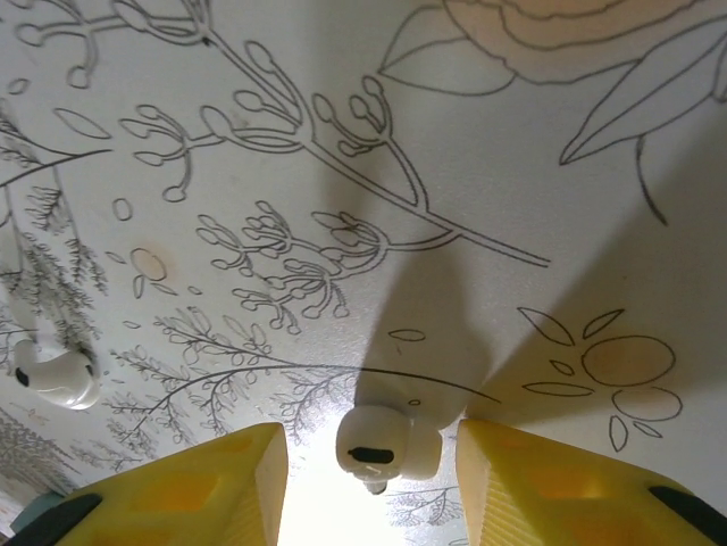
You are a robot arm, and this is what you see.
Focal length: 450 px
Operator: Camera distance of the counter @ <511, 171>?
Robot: 57 millimeters
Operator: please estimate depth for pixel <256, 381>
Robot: 111 millimeters
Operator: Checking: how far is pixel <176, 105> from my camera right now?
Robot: 69 millimeters
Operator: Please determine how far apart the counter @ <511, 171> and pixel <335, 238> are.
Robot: 30 millimeters
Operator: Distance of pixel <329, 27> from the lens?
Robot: 54 millimeters
